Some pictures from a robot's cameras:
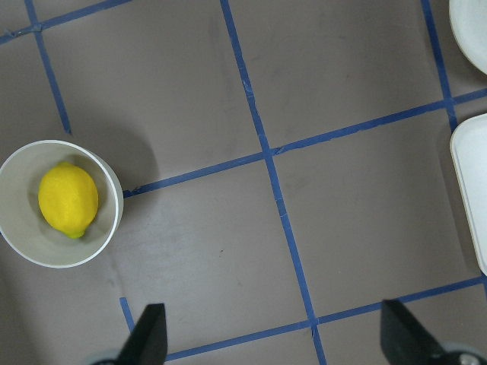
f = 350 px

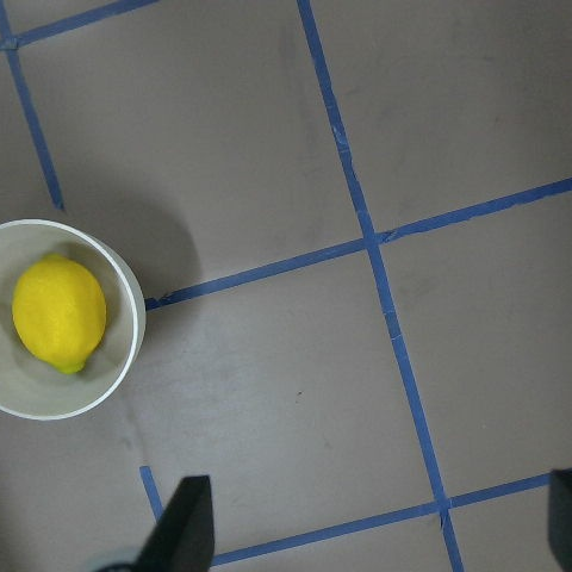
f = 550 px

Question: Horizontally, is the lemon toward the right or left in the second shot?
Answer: left

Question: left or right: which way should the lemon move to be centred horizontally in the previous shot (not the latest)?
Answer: right

